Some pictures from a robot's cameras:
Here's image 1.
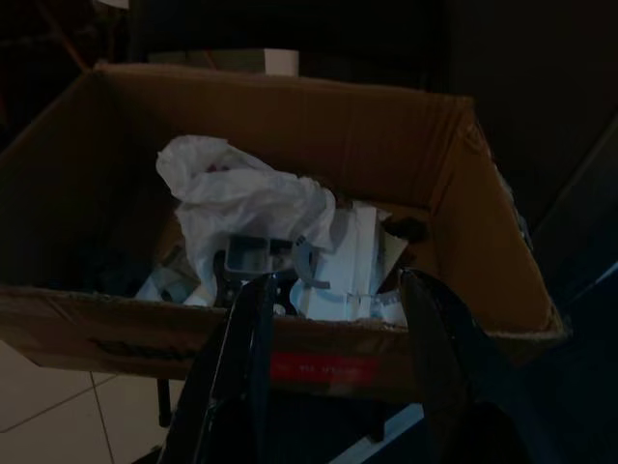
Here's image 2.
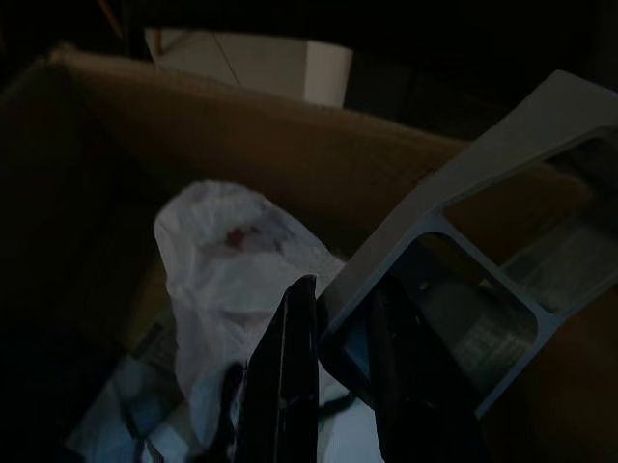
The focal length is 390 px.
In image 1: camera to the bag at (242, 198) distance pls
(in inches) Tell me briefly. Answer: Maybe 16 inches.
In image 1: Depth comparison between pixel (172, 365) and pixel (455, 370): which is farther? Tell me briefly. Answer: Pixel (172, 365) lies farther out.
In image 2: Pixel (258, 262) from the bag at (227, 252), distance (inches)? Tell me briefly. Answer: Roughly 1 inch.
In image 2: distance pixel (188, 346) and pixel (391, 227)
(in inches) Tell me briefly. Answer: Somewhere around 8 inches.
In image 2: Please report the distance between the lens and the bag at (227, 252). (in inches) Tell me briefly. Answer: It's roughly 11 inches from the lens.
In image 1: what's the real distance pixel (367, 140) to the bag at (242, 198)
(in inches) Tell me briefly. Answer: 7 inches or so.
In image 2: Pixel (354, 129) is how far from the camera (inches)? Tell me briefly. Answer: I'd say 11 inches.
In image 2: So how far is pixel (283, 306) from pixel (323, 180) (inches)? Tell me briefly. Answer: It comes to 10 inches.
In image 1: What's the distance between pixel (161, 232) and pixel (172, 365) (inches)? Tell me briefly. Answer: That's roughly 8 inches.
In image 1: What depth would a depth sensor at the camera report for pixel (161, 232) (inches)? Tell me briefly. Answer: Looks like 21 inches.
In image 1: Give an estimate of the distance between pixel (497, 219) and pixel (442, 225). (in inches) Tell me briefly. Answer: Straight line: 6 inches.
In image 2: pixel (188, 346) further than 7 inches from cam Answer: yes
